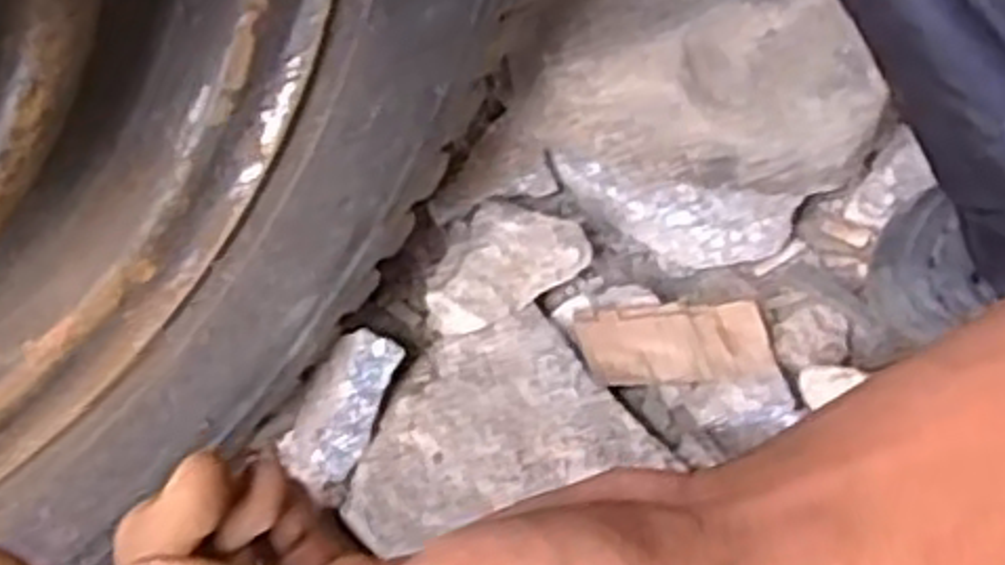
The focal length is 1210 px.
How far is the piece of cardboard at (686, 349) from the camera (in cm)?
64.0
